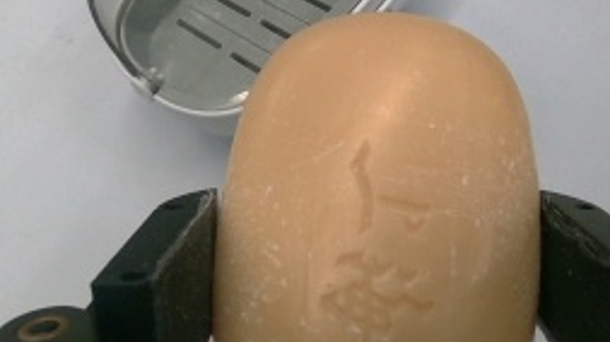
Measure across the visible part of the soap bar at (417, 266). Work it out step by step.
Real size ≈ 5.4 cm
Opposite edges: (215, 266), (536, 266)
Size in pixels = 536 − 215 = 321 px
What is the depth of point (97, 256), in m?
0.212
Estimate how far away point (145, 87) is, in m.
0.189
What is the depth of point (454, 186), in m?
0.081
